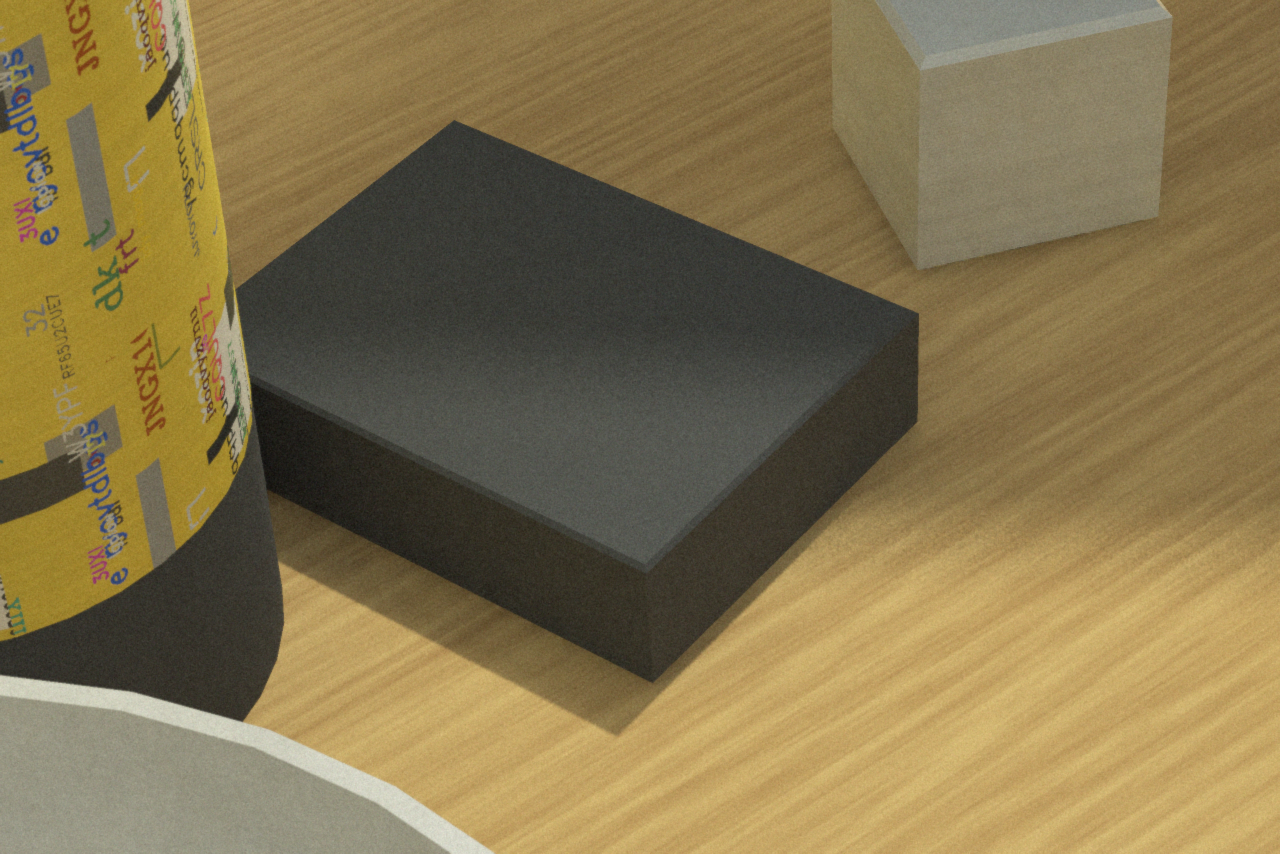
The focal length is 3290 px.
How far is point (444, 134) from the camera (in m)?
0.544
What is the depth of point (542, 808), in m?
0.461
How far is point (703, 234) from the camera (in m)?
0.520
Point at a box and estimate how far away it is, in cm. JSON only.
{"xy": [566, 392], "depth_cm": 49.3}
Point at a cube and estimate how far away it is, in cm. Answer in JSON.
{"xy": [1002, 117], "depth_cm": 53.1}
